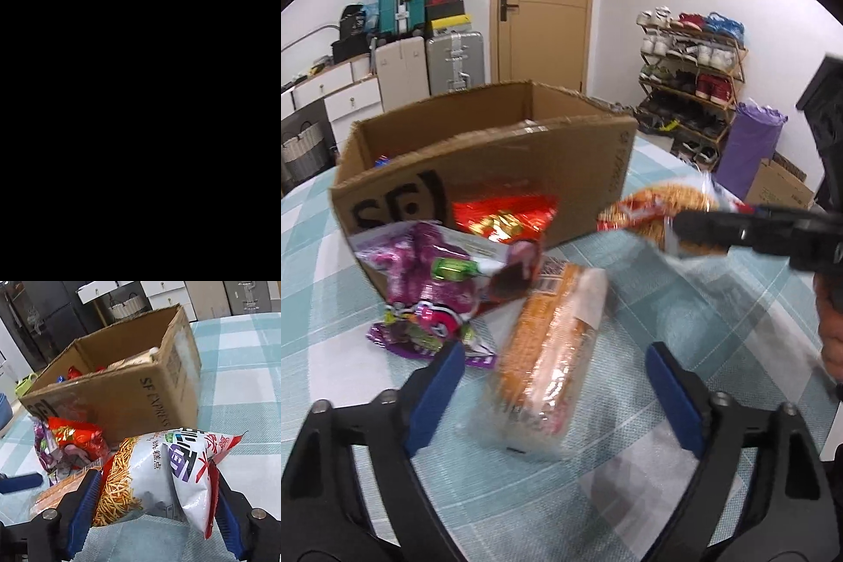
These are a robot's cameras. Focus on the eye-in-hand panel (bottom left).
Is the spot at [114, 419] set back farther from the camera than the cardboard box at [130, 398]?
yes
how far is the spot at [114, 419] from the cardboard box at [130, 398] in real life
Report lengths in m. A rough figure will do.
about 0.03 meters
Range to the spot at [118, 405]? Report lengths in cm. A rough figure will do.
about 18 centimeters
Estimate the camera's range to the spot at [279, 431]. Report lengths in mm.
about 167 millimeters
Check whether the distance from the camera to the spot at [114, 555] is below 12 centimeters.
no
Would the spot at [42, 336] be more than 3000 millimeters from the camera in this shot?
no
